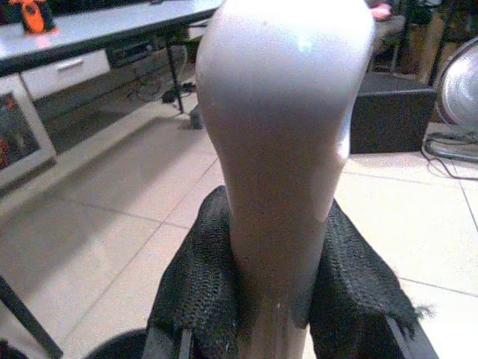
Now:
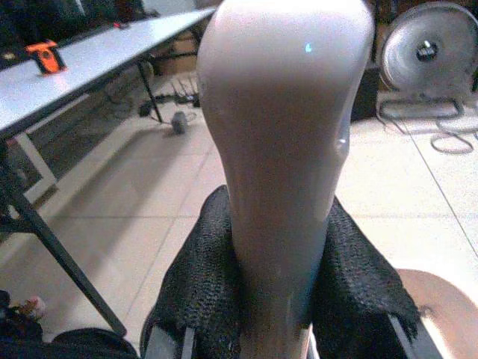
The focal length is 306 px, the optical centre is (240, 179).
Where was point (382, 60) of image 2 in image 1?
[440, 85]
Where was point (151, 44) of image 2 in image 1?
[164, 20]
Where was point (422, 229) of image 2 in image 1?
[454, 308]
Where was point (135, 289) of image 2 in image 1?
[92, 299]
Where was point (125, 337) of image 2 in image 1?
[60, 358]
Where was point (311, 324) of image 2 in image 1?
on the gripper
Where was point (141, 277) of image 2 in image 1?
[103, 286]
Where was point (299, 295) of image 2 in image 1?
on the gripper
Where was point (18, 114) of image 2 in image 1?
out of view
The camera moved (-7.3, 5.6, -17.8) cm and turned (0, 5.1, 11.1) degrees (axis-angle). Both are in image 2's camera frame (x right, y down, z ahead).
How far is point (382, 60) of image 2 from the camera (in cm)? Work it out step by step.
Match in image 1: (440, 85)
Lens distortion: small
Corrected for the turn = (440, 85) rotated by (0, -5.1, -11.1) degrees = (383, 57)
Disparity in y = 57 - 60 = -3 px, too small to triangulate
Depth by eye ≈ 144.9 cm
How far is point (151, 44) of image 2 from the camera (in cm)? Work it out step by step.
Match in image 1: (164, 20)
Lens distortion: small
Corrected for the turn = (164, 20) rotated by (0, -5.1, -11.1) degrees = (104, 36)
Disparity in x = 104 - 151 = -47 px
Pixels from centre = 104 - 240 = -136 px
Depth = (focal length · move right - pixels from centre · move ahead) / disparity = (306 · (-7.3) - (-136) · (-17.8)) / (-47) = (-2233.8 - 2420.8) / (-47) = -4654.6 / (-47) = 99.0 cm
